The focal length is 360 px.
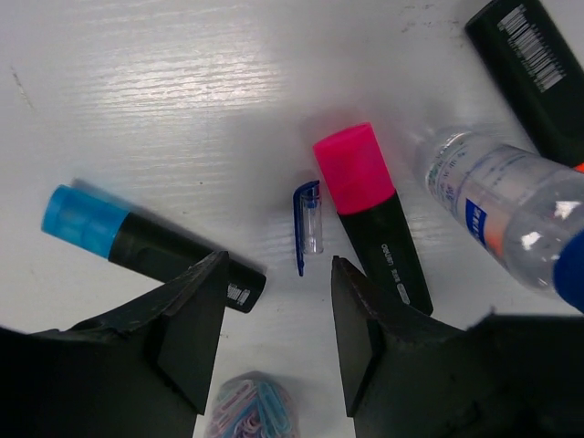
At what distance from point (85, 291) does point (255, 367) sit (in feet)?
0.34

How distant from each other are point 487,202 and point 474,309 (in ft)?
0.38

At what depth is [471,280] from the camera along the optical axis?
185mm

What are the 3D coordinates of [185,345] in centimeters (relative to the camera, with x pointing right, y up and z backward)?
(-2.8, -3.2, -9.3)

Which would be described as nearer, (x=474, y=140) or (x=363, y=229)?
(x=474, y=140)

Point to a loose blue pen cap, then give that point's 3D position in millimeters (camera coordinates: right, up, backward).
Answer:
(308, 226), at (8, -2, -174)

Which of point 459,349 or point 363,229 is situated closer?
point 459,349

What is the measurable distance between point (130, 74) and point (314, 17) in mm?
78

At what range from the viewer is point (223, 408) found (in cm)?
20.1

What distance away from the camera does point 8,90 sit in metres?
0.15

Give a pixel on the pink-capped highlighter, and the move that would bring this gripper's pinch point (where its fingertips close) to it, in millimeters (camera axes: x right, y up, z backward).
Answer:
(370,214), offset (40, 20, -5)

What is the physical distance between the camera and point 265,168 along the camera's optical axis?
163 millimetres

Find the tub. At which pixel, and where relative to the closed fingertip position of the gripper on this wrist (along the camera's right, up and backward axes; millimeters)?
[251, 415], offset (-16, -88, -44)

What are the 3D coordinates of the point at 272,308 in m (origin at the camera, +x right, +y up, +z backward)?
(-0.011, -0.047, -0.195)

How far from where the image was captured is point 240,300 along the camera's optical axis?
17.9cm

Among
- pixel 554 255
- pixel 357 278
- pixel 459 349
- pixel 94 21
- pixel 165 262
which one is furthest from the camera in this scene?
pixel 165 262

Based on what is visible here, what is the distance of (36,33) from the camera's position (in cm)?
14.2

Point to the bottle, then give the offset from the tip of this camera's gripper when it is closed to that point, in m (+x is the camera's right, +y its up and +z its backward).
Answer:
[497,205], offset (0.062, 0.021, 0.053)

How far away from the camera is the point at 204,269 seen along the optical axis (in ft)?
0.40

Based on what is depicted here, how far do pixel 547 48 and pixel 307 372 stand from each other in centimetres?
19.4

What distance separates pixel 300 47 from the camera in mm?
143
